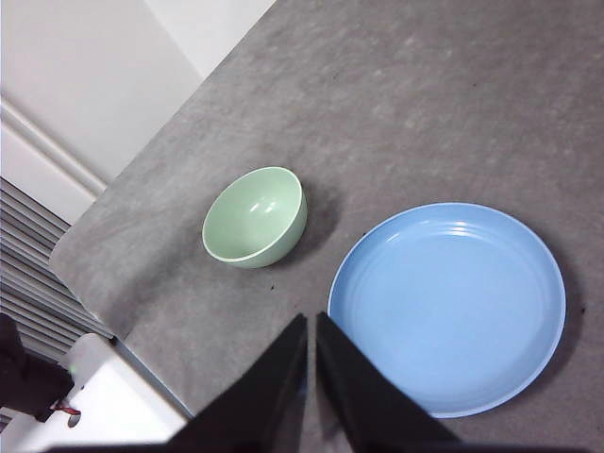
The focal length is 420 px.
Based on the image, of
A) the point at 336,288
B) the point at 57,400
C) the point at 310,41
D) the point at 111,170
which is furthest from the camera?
the point at 111,170

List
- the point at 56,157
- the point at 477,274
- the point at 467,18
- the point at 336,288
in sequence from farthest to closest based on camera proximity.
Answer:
the point at 56,157, the point at 467,18, the point at 336,288, the point at 477,274

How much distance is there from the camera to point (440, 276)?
399 mm

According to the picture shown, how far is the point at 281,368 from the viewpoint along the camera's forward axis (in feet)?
0.292

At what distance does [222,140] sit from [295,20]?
324 mm

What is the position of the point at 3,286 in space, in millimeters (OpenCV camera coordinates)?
(-1006, 201, 1401)

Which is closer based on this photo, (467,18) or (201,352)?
(201,352)

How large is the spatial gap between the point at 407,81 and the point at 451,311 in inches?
13.80

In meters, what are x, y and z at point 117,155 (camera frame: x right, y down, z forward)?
(-0.637, -0.232, 1.418)

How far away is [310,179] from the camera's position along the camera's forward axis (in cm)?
56.6

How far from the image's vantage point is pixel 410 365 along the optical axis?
366mm

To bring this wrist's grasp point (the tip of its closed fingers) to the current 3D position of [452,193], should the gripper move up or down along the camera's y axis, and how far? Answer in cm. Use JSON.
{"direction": "up", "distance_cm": 6.3}

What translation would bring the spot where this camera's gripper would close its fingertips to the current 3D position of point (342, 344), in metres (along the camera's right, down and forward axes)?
(0.007, -0.001, -0.023)

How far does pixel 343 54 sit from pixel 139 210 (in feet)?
1.393

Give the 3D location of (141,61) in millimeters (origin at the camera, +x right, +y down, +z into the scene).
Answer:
(-520, -505, 1320)

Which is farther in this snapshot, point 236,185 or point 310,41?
point 310,41

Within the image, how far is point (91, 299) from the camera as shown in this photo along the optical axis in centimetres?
62.0

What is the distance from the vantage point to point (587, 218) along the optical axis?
1.234 feet

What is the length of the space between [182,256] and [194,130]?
11.30 inches

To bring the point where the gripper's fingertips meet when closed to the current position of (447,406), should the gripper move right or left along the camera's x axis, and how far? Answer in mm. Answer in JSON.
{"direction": "right", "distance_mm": 106}

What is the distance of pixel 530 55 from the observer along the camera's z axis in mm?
516

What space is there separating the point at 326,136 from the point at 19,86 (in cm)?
103.6

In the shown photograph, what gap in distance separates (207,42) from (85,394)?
3.646 feet

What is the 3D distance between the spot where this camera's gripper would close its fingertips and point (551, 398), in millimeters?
278

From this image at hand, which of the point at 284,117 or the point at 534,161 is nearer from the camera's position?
the point at 534,161

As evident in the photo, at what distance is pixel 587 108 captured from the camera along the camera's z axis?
0.439m

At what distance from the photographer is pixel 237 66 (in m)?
0.852
